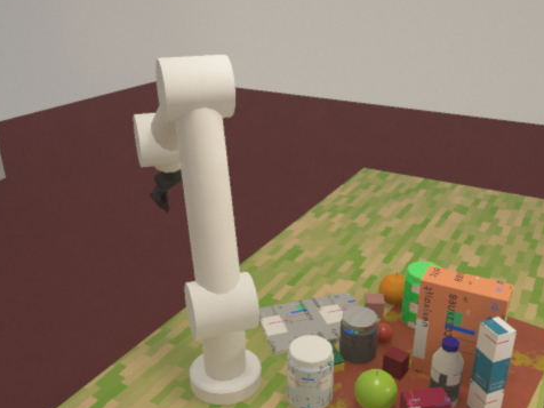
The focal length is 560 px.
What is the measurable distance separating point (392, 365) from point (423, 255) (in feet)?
1.753

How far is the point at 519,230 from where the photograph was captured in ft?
5.555

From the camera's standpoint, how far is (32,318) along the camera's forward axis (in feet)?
7.780

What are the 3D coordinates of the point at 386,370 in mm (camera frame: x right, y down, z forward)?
(229, 334, 1104)

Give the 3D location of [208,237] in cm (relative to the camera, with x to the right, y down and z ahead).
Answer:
(-10.9, 5.7, 97.3)

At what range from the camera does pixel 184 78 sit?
91.7cm

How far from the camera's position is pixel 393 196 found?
6.426ft

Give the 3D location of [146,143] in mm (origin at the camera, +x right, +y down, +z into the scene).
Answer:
(-242, -117, 1106)

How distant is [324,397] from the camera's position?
1.010 m

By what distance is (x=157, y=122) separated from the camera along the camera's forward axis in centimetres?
106.3

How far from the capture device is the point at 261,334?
1.242 meters

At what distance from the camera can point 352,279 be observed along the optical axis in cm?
144.8

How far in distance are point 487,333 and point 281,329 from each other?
0.461m

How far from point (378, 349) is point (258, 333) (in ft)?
0.873

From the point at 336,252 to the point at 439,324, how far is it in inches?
22.22

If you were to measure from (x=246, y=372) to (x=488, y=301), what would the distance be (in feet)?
1.543

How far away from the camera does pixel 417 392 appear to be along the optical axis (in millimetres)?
980

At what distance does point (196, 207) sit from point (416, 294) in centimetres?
53.6
